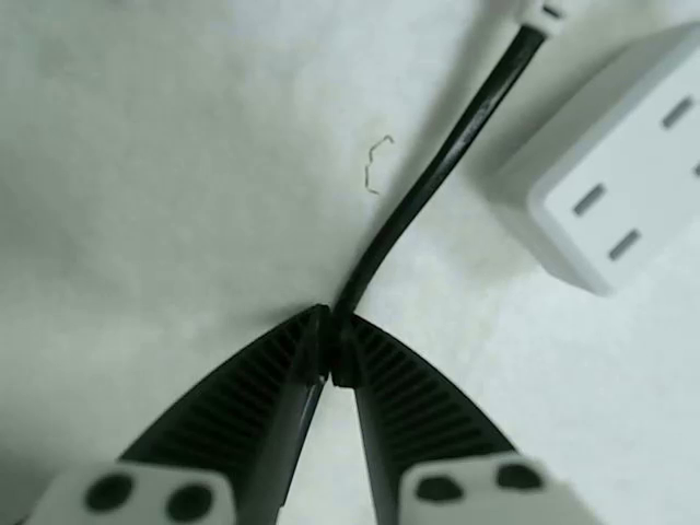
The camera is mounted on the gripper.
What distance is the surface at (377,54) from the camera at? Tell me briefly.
The surface at (377,54) is at a depth of 10.1cm.
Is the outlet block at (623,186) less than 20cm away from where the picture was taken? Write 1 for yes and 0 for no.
1
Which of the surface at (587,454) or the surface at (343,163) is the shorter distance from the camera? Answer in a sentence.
Comparing how far the surface at (587,454) and the surface at (343,163) are from the camera, the nearer is the surface at (343,163).
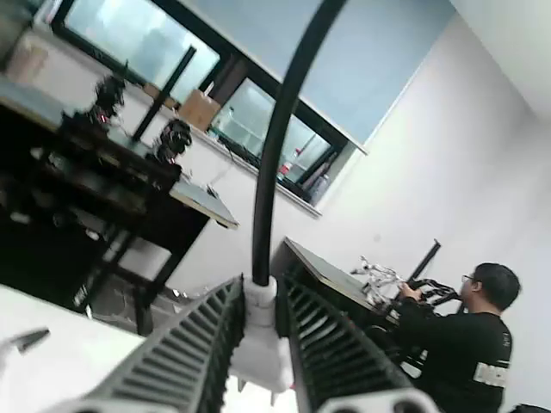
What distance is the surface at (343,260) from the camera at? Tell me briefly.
The surface at (343,260) is at a depth of 213.3cm.
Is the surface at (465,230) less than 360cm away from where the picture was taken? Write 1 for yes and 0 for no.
1
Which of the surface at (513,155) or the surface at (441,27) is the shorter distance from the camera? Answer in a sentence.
Comparing how far the surface at (513,155) and the surface at (441,27) are from the camera, the nearer is the surface at (441,27).
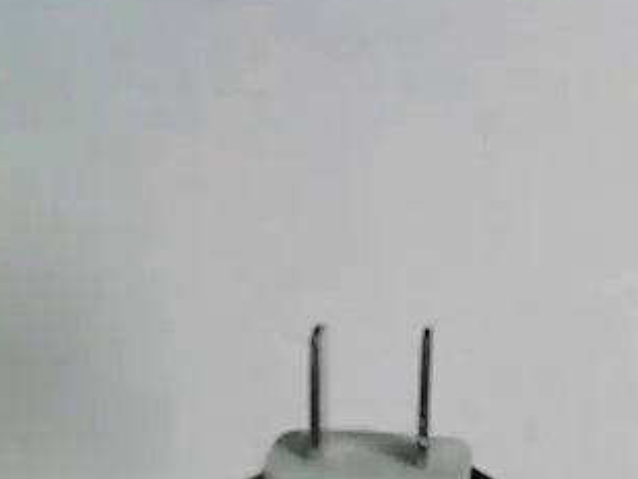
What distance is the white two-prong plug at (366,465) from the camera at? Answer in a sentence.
The white two-prong plug at (366,465) is at a depth of 11.6cm.
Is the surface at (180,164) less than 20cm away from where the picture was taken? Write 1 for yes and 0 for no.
0
